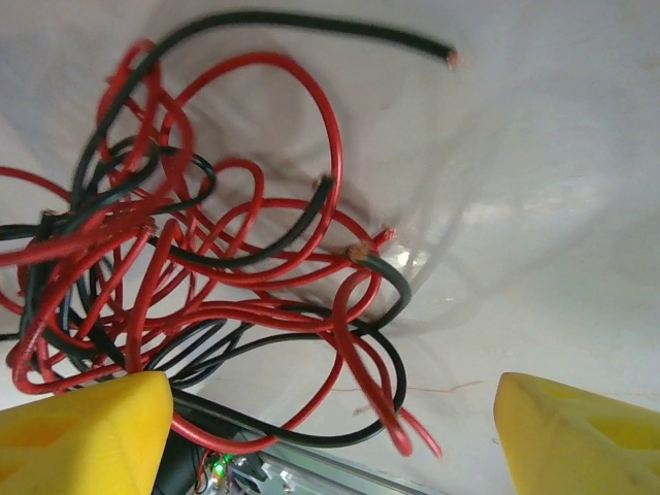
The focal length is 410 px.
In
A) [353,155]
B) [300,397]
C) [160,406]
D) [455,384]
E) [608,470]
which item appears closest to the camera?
[608,470]

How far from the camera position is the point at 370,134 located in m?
0.105

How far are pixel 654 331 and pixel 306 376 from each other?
0.153 meters

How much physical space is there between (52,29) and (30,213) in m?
0.233

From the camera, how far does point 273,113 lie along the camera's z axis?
12.0 centimetres

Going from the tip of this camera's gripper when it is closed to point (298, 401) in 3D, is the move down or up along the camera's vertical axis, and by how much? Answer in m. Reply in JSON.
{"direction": "down", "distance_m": 0.056}

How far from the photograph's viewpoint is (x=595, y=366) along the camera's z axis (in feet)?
0.348

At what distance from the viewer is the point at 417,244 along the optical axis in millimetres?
117

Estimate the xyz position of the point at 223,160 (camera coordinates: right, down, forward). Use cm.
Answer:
(-3.8, -3.1, 14.6)

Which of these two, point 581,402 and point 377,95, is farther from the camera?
point 377,95

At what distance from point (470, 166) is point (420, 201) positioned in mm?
17

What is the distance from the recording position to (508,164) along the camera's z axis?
0.089 m

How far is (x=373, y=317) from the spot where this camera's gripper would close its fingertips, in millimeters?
57

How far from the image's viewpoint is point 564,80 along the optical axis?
0.245 feet

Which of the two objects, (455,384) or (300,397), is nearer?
(455,384)

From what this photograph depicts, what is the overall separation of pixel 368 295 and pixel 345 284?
0.45 inches

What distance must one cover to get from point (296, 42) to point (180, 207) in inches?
2.86

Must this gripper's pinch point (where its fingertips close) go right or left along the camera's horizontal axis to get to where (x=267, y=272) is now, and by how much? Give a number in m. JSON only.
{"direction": "left", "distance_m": 0.021}

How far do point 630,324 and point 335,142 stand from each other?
0.276 feet

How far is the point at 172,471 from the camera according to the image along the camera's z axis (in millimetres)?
376

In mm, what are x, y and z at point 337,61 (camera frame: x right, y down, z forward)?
(2, -45, 98)

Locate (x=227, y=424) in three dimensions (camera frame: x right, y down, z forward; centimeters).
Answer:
(-8.8, 15.4, 35.2)

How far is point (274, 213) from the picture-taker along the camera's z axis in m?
0.147

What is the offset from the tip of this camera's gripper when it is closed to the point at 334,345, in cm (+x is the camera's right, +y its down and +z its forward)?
(0.1, 0.7, 7.5)

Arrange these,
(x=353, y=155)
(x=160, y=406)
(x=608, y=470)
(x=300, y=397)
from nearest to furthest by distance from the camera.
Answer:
(x=608, y=470), (x=160, y=406), (x=353, y=155), (x=300, y=397)

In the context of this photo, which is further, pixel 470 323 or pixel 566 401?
pixel 470 323

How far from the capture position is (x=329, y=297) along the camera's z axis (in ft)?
0.514
